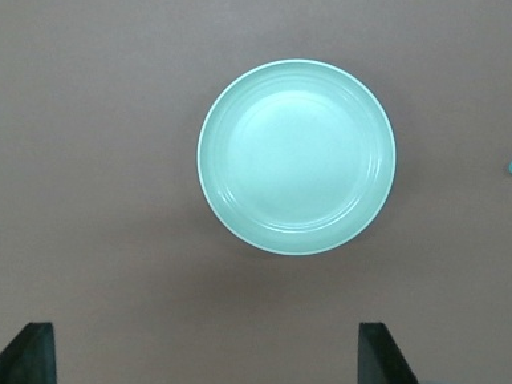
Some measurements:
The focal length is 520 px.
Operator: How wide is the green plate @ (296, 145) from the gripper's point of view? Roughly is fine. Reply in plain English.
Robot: I'd say 20cm.
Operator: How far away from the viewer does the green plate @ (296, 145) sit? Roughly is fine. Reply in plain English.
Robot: The depth is 53cm.
